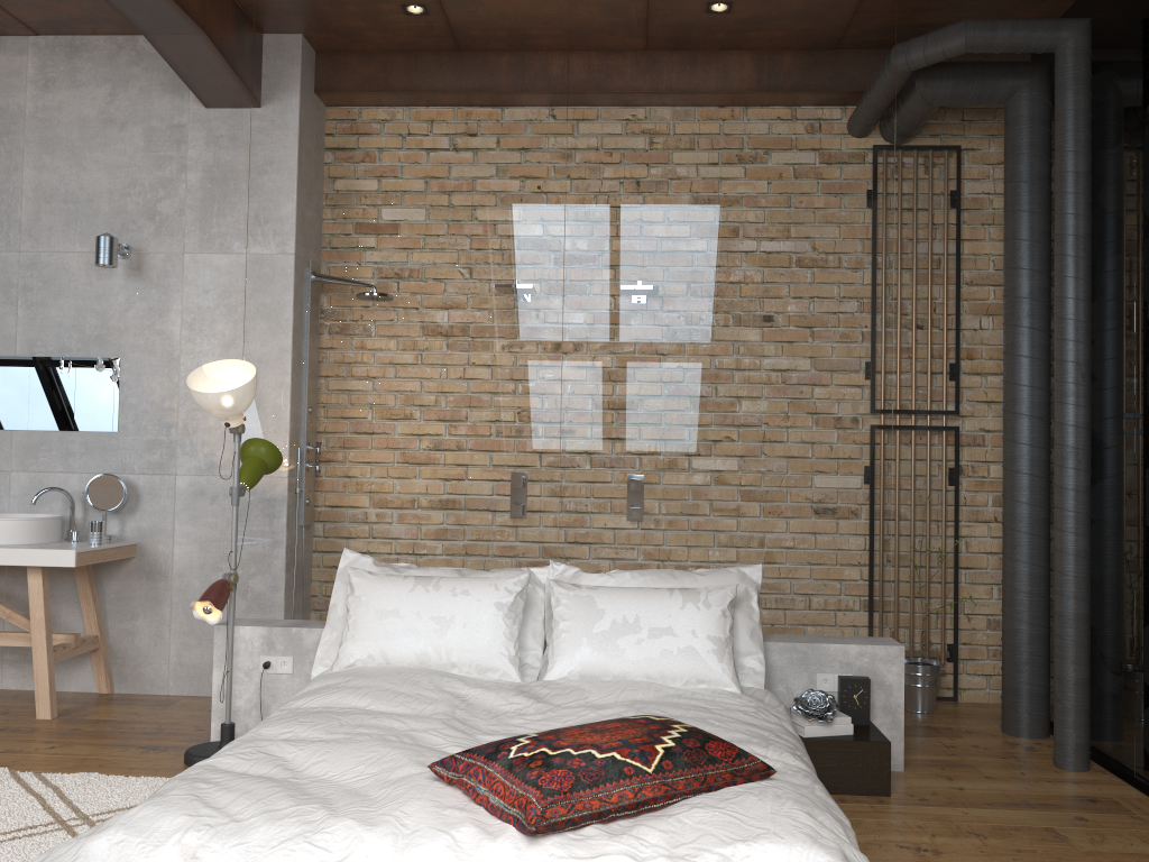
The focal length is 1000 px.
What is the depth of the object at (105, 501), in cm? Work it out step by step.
Edge pixels: (93, 477), (112, 540)
True size: about 32.8 cm
Size in pixels = sqrt((112 - 93)^2 + (540 - 477)^2) = 66 px
Depth = focal length * true size / size in pixels = 1000 * 32.8 / 66 = 497.0 cm
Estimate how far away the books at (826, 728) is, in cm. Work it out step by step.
Edge pixels: (796, 728), (853, 726)
True size: about 22.0 cm
Size in pixels = sqrt((853 - 796)^2 + (728 - 726)^2) = 57 px
Depth = focal length * true size / size in pixels = 1000 * 22.0 / 57 = 386.0 cm
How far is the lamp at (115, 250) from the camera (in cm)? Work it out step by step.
Edge pixels: (95, 250), (130, 250)
True size: about 17.8 cm
Size in pixels = 130 - 95 = 35 px
Depth = focal length * true size / size in pixels = 1000 * 17.8 / 35 = 508.6 cm
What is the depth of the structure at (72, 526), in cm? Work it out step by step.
Edge pixels: (34, 495), (79, 540)
True size: about 31.7 cm
Size in pixels = sqrt((79 - 34)^2 + (540 - 495)^2) = 64 px
Depth = focal length * true size / size in pixels = 1000 * 31.7 / 64 = 495.3 cm
